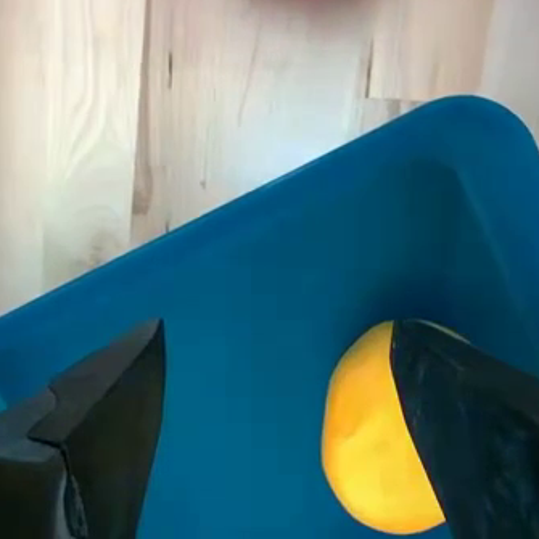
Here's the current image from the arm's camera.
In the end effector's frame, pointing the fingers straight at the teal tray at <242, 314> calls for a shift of 0.2 inches to the left and 1.7 inches down.
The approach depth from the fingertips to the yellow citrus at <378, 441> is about 1.8 inches.
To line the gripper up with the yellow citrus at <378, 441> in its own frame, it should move 1.6 inches to the right and 2.5 inches down.
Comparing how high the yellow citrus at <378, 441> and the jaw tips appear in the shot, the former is lower.
